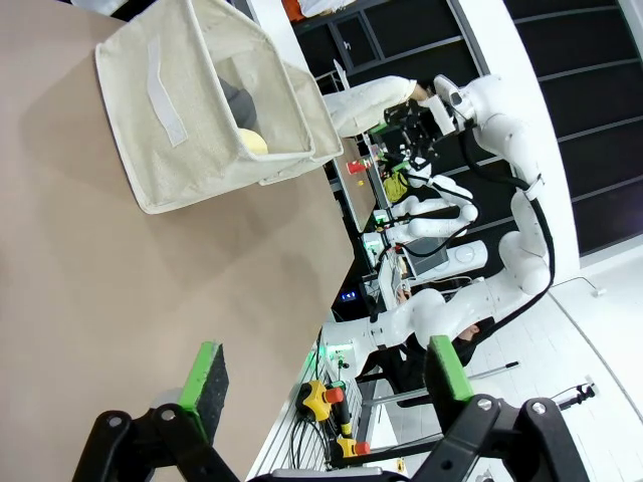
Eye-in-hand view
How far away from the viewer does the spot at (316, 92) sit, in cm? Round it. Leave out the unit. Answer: 85
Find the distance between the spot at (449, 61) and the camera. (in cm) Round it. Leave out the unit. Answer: 379
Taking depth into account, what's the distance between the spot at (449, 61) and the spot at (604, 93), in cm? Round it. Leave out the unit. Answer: 200
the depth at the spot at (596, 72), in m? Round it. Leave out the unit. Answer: 3.07
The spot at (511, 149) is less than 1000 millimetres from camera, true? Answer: Yes
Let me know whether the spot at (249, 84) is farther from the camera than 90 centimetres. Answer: No
